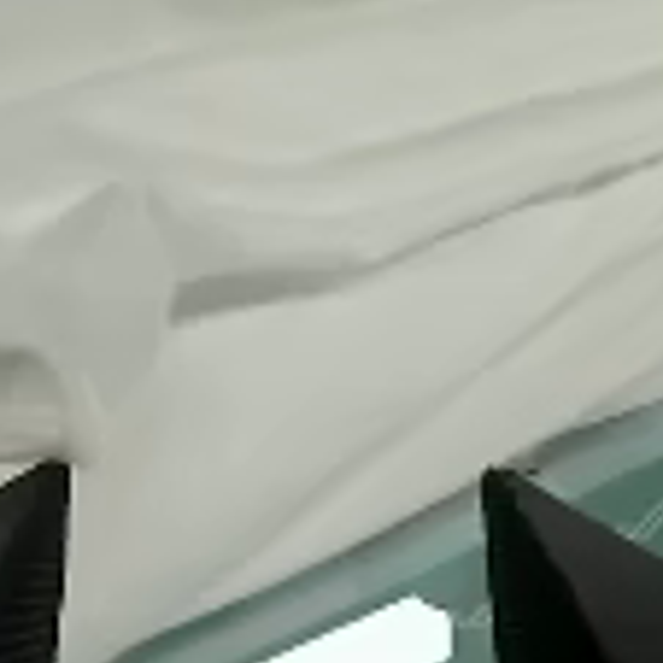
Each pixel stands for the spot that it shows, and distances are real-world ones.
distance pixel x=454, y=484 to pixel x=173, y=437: 8.8 centimeters
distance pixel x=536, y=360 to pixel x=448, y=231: 4.9 centimeters
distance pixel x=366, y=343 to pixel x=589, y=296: 8.0 centimeters
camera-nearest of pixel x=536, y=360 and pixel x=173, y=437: pixel x=173, y=437
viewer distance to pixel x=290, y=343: 29.4 centimeters
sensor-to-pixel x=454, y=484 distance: 33.9 centimeters
